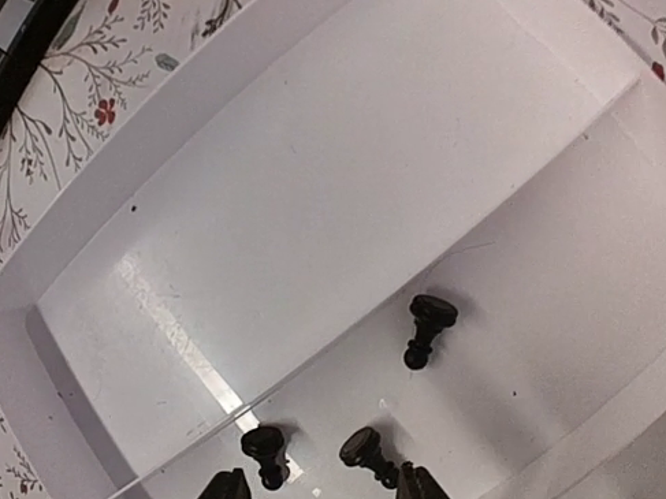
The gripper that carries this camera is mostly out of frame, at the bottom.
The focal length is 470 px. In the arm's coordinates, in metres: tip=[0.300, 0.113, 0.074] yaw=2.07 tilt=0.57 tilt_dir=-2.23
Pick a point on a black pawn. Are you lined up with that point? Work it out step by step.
Black pawn: at (435, 315)
Spot straight below the gripper: (365, 413)
Offset right in the picture ≈ 0.025 m
Offset up in the picture ≈ 0.035 m
Picture right, in the arm's axes = (cos(yaw), sin(yaw)) = (cos(2.07), sin(2.07)) = (-0.479, 0.878)
Picture up, in the arm's axes = (-sin(yaw), cos(yaw)) = (-0.878, -0.479)
Move = offset right * picture right + offset up * picture up = 0.025 * (-0.479, 0.878) + 0.035 * (-0.878, -0.479) = (-0.043, 0.005) m
Target = tip + move = (0.300, 0.113) + (-0.043, 0.005) = (0.257, 0.118) m
Distance to move = sqrt((-0.043)^2 + 0.005^2) = 0.043 m
Lined up (within 0.02 m)? 0.043 >= 0.02, so no
